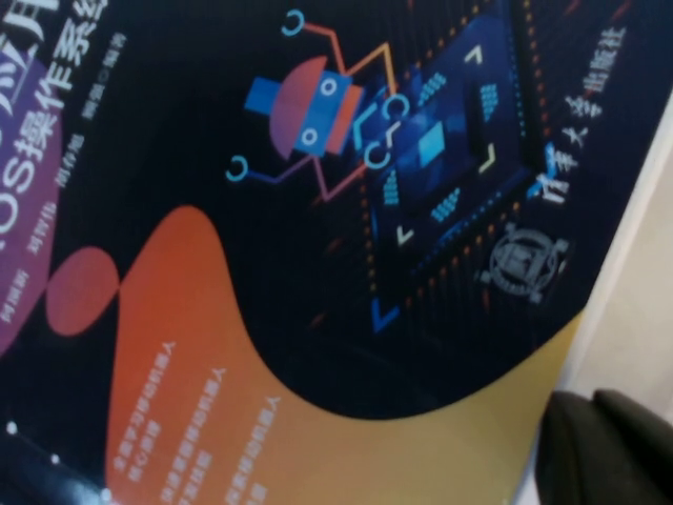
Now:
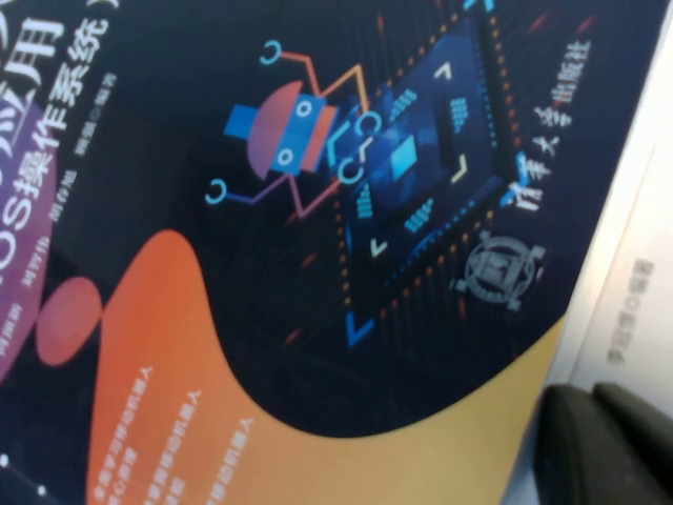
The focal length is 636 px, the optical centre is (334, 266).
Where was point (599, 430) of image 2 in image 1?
on the gripper
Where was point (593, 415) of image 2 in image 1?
on the gripper
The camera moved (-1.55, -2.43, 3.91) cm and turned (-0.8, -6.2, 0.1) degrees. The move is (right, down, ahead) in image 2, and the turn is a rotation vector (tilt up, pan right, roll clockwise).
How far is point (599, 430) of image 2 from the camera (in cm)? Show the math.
Match in image 1: it moves with the camera, so can't triangulate
Estimated depth ≈ 9.8 cm
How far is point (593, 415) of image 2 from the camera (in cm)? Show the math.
Match in image 1: it moves with the camera, so can't triangulate
Estimated depth ≈ 10.3 cm
